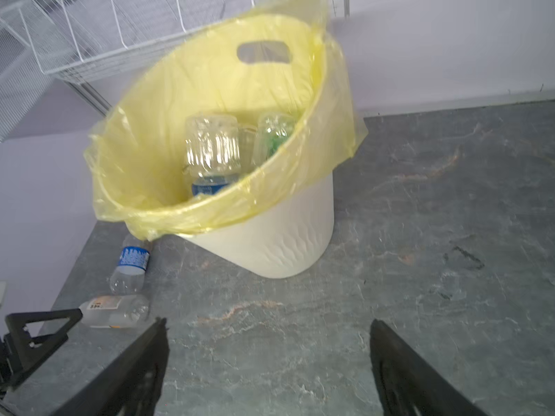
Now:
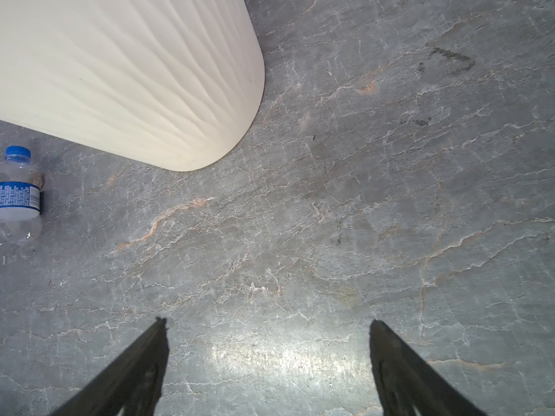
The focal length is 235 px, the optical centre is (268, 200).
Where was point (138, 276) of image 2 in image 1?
[210, 350]
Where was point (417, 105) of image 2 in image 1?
[442, 282]
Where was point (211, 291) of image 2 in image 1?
[268, 382]
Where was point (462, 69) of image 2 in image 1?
[475, 267]
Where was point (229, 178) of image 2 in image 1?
[296, 293]
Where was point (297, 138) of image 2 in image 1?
[352, 279]
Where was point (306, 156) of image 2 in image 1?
[358, 294]
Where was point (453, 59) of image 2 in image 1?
[468, 257]
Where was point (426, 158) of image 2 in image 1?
[447, 324]
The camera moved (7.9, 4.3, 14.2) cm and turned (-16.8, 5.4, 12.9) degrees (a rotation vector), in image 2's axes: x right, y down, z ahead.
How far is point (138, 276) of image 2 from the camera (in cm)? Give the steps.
In image 1: (210, 350)
Lens distortion: small, but non-square pixels can throw off triangulation
Depth by eye ≈ 32.3 cm
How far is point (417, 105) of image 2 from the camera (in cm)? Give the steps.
In image 1: (442, 282)
Lens distortion: small, but non-square pixels can throw off triangulation
Depth by eye ≈ 24.4 cm
